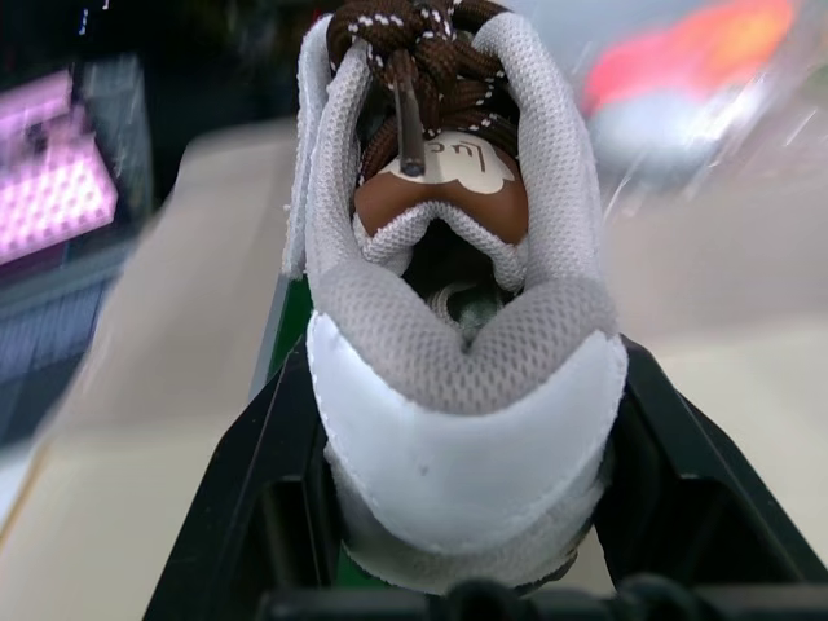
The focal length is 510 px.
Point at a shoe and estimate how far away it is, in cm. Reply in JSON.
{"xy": [467, 356], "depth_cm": 5.9}
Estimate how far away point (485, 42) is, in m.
0.088
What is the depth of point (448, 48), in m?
0.085
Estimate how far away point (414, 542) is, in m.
0.062
